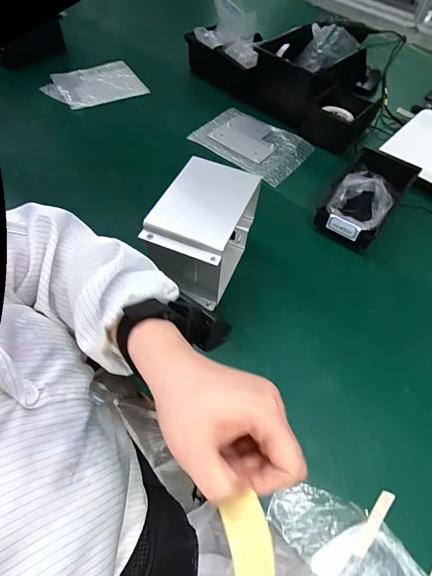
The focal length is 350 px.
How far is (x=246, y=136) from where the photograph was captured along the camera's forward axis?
720 mm

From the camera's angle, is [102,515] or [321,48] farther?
[321,48]

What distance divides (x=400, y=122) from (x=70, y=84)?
0.74 m

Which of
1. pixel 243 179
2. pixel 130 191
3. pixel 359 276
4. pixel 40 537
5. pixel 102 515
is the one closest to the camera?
pixel 40 537

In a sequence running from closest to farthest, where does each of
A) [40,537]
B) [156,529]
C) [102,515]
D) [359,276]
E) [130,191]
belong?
[40,537] < [102,515] < [156,529] < [359,276] < [130,191]

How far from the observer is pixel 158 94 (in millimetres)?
953

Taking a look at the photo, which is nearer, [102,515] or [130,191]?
[102,515]

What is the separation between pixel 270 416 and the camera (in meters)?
0.22

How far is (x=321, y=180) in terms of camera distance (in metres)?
0.63

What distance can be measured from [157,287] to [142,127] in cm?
53.7

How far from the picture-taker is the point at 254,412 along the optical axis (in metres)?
0.22

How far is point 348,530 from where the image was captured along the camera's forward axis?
14.17 inches

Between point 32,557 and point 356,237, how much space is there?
540 mm

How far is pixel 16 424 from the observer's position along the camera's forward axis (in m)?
0.24

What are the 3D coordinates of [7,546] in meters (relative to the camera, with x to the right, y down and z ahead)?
(-0.121, 0.150, 0.202)

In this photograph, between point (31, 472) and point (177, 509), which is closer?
point (31, 472)

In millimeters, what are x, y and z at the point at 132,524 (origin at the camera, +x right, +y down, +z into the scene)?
(-82, 232, 343)

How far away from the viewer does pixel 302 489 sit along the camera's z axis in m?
0.38

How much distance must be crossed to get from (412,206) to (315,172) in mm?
182

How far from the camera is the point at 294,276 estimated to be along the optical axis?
0.60 meters

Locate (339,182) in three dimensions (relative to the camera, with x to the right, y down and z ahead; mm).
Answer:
(200, -171, 567)

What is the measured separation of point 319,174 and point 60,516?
2.071 feet

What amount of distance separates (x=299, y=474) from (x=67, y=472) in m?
0.16
